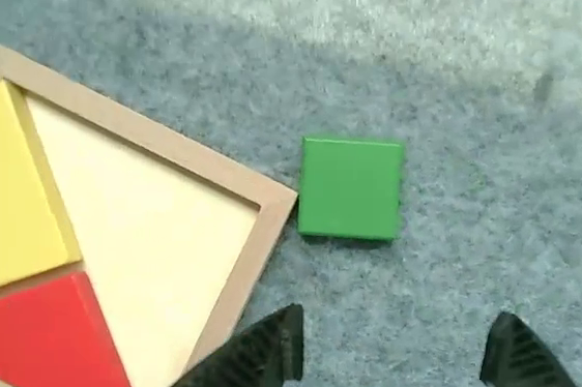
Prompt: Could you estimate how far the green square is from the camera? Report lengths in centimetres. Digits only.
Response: 16.1

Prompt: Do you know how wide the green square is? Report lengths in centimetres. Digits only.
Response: 3.5

